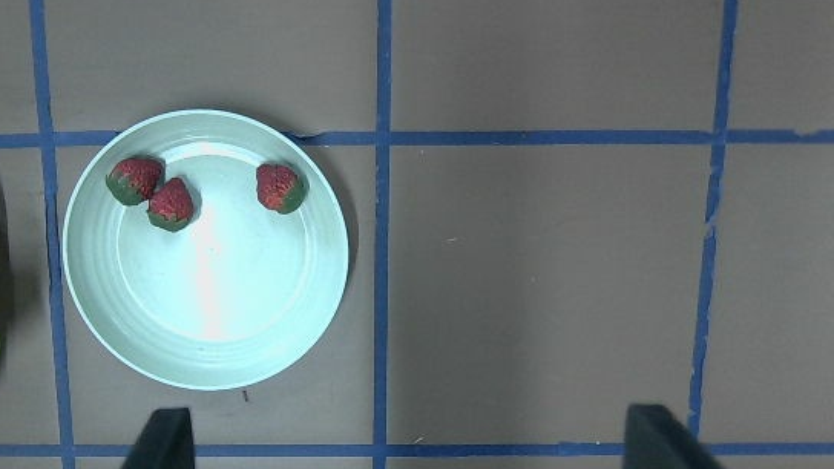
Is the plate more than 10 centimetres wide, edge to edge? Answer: Yes.
